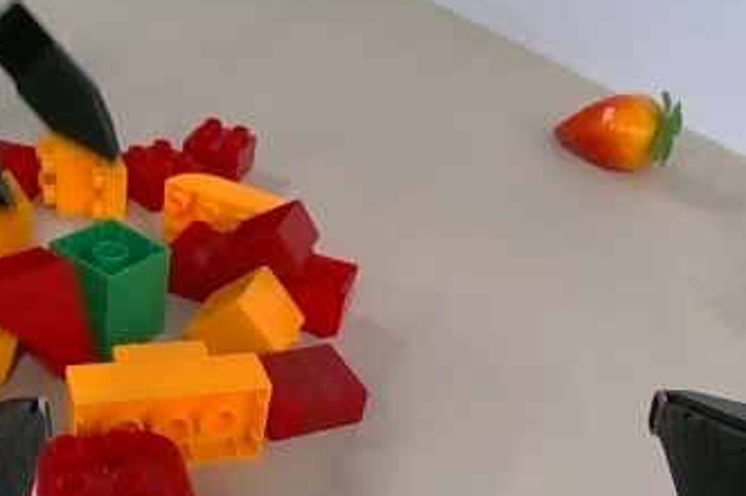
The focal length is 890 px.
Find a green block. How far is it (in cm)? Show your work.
Pixel: (125, 264)
Opposite edges: (86, 297), (168, 259)
Size in pixels = sqrt((168 - 86)^2 + (297 - 259)^2) = 90 px
Physical size: about 3.4 cm
Depth = focal length * physical size / size in pixels = 890 * 3.4 / 90 = 33.6 cm
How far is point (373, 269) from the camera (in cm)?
42.5
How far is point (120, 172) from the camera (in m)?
0.396
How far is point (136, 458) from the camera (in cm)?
27.3
